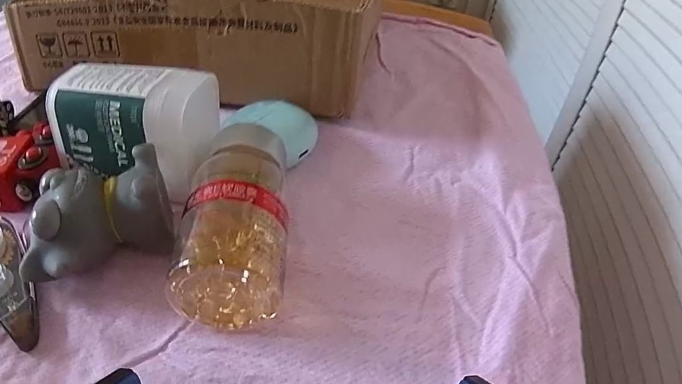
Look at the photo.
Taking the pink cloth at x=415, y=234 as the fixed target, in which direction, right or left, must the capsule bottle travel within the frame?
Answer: Right.
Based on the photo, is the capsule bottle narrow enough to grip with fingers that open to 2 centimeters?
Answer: No.
